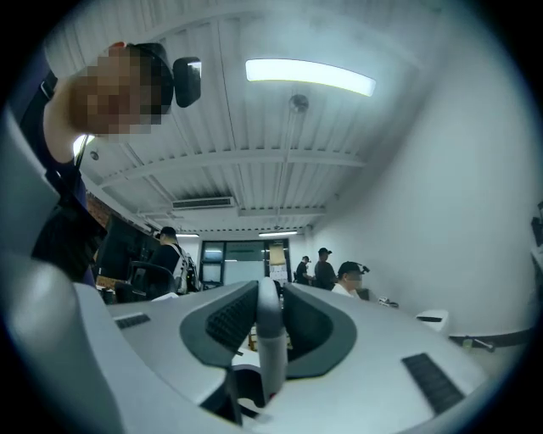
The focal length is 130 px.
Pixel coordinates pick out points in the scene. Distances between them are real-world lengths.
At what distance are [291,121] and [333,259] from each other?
320.9cm

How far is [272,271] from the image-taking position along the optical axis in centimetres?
423.8

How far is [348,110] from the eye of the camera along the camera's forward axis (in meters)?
1.268

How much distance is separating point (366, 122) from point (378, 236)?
5.782 feet

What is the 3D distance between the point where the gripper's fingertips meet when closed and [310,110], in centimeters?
191.8

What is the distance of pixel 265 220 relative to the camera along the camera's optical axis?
4.163m

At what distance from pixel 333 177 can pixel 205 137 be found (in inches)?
96.94

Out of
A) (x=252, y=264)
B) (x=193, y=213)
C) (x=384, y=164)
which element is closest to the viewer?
(x=384, y=164)

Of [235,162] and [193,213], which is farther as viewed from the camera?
[193,213]

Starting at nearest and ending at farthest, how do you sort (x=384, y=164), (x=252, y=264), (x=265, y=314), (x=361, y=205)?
(x=265, y=314)
(x=384, y=164)
(x=361, y=205)
(x=252, y=264)

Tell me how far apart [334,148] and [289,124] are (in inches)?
35.04

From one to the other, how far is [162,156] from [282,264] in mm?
4461

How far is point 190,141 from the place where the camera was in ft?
5.171

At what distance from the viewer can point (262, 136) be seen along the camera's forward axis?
1.663 meters

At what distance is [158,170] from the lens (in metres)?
1.686

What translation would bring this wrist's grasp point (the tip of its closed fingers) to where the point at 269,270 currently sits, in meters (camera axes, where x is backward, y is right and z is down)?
(-4.137, -0.014, 1.912)

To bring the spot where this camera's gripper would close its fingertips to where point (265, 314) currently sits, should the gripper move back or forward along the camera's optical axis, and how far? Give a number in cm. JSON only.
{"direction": "back", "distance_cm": 2.5}

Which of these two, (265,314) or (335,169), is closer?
(265,314)

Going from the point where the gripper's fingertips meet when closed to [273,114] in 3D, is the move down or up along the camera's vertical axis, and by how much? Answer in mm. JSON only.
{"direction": "up", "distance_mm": 1329}

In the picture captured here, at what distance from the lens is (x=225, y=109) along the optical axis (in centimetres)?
126.0

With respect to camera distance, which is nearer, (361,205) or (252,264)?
(361,205)

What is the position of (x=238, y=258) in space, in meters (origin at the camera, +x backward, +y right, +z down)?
(-4.365, -1.111, 1.556)

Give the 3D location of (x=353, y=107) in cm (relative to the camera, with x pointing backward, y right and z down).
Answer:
(-121.2, 110.6, -142.7)

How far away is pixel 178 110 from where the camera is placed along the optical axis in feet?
3.716

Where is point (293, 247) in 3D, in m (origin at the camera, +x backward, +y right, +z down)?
(-4.503, 0.838, 1.177)

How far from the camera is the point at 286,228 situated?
4805mm

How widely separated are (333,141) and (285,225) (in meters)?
3.296
